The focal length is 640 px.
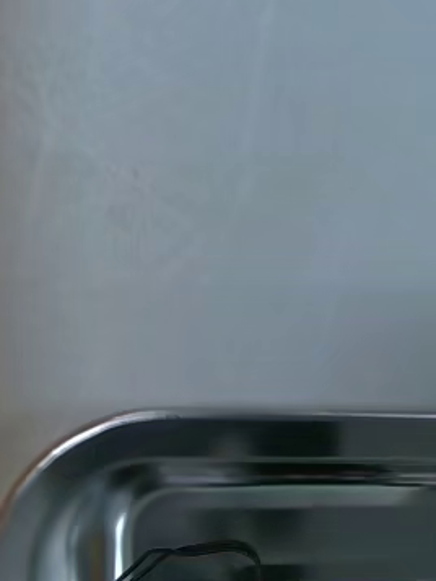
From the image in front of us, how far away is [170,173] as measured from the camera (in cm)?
17.3

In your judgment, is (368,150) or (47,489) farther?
(368,150)

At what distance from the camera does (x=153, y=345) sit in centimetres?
17.6

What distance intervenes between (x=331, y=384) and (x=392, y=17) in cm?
10.2

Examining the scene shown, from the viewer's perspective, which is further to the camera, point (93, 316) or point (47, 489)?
point (93, 316)

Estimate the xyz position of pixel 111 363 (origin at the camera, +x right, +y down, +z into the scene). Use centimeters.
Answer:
(-2.9, 2.0, 17.6)

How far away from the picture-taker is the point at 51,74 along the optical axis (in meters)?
0.171

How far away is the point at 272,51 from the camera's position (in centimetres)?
17.3

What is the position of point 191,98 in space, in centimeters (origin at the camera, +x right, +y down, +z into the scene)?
(-0.7, -5.0, 17.2)

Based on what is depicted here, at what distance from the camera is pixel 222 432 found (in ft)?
0.476

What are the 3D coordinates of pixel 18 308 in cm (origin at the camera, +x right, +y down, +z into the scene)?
(-5.2, 0.5, 17.4)

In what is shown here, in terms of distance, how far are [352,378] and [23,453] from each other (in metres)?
0.093

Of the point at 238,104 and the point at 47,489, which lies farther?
the point at 238,104

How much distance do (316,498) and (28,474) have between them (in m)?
0.080

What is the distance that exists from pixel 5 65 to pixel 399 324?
0.125 m

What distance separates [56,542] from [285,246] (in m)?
0.096

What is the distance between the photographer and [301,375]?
17.8 cm

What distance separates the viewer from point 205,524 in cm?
17.7

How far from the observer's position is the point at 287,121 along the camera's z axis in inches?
6.84

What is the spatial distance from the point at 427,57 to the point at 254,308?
0.083 m

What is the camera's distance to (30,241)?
0.568 feet
